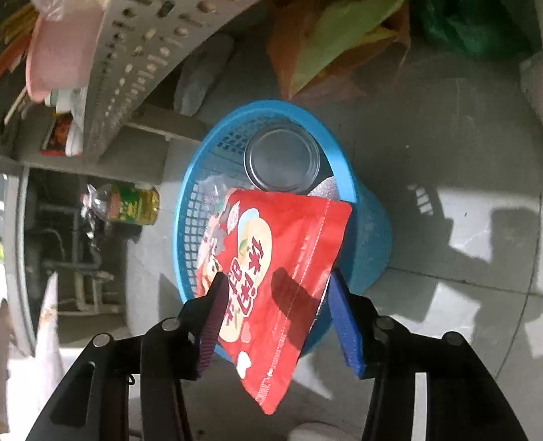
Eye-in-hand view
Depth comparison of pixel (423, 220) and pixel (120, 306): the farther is pixel (120, 306).
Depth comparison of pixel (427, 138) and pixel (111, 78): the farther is pixel (427, 138).
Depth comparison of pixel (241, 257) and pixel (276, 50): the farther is pixel (276, 50).
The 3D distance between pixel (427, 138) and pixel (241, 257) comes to 29.0 cm.
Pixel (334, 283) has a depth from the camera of 11.4 cm.
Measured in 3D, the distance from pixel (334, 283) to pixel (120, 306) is 189.9 cm.
